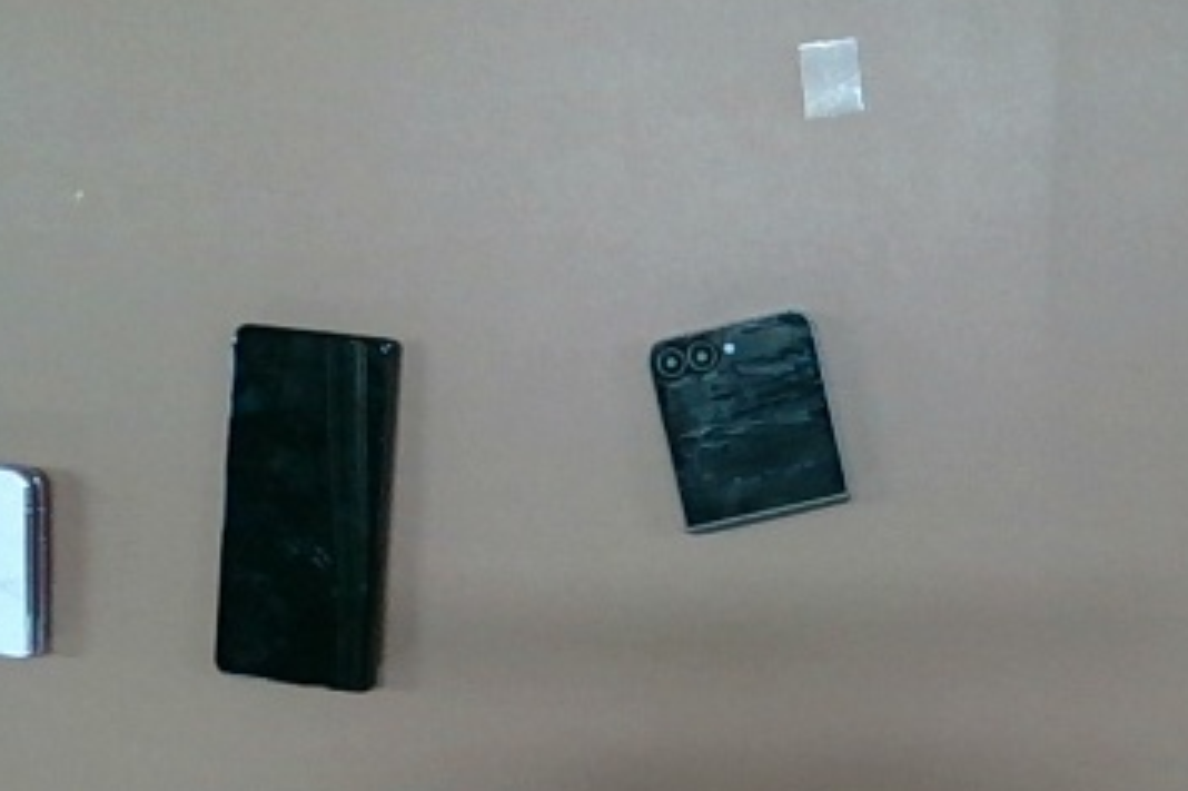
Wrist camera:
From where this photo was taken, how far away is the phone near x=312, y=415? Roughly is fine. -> 555 millimetres.
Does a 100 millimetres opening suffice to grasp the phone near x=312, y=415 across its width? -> Yep.
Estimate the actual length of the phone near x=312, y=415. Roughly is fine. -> 153 millimetres.
